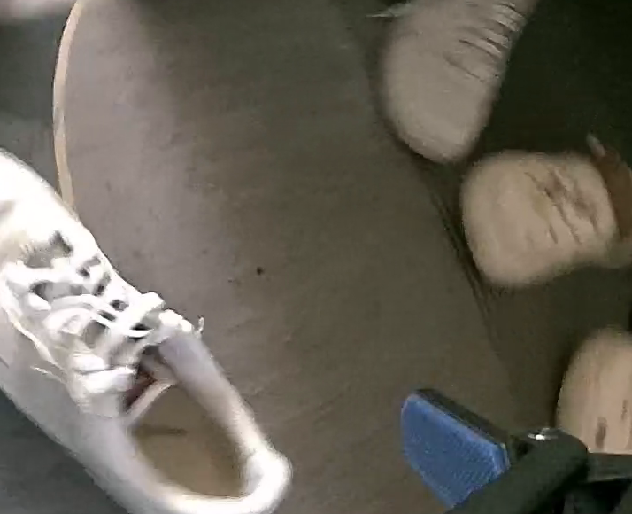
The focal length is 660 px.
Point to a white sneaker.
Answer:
(93, 337)

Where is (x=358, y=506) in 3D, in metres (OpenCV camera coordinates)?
(0.035, 0.179, 0.452)

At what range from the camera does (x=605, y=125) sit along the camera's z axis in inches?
29.10

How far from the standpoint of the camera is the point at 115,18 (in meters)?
0.496

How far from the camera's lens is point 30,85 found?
1.466 ft

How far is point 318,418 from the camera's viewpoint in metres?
0.460

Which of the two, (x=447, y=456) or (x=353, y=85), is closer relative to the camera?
(x=447, y=456)

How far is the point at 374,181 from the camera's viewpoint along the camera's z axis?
551mm

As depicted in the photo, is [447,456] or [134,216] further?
[134,216]

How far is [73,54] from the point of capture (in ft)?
1.541

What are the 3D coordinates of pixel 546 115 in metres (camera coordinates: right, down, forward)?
(0.260, -0.152, 0.688)

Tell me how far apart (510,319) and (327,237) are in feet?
0.618

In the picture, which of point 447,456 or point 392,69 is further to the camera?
point 392,69

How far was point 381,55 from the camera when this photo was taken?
1.985 ft

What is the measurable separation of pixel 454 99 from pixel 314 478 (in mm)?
332

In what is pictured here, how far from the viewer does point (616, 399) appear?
0.520m

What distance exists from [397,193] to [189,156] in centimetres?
18.2

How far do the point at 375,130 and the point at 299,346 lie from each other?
20.9 cm
